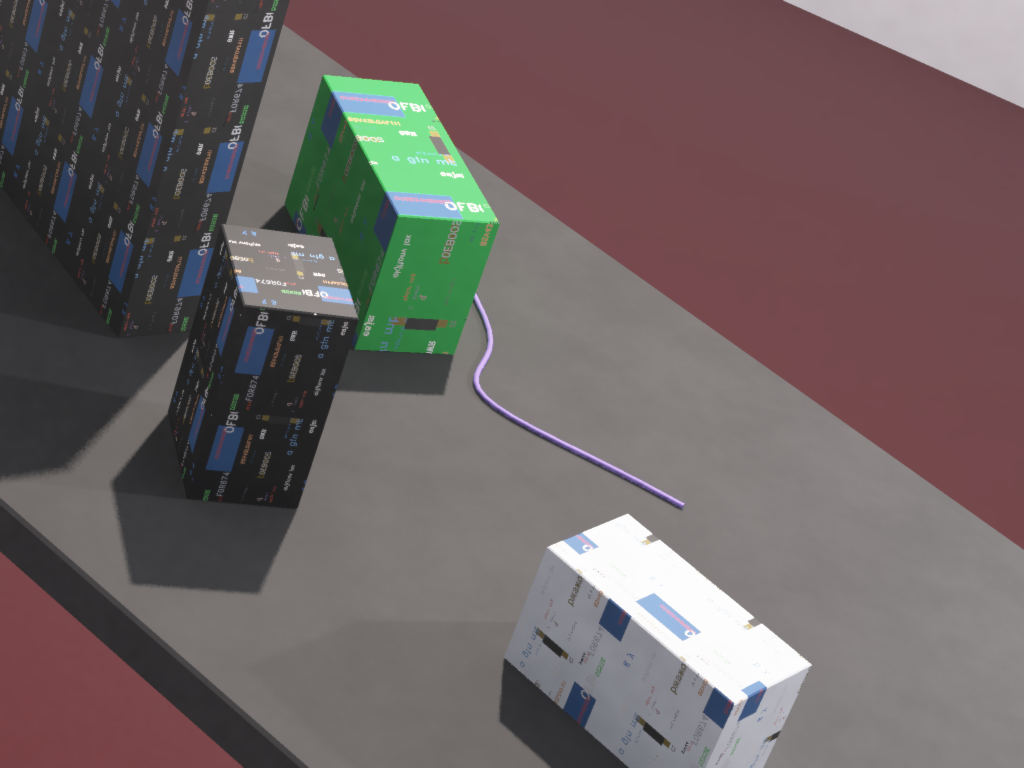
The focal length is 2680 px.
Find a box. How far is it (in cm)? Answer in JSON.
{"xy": [653, 654], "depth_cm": 134.1}
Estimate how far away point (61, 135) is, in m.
1.575
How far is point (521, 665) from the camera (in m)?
1.406
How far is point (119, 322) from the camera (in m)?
1.545
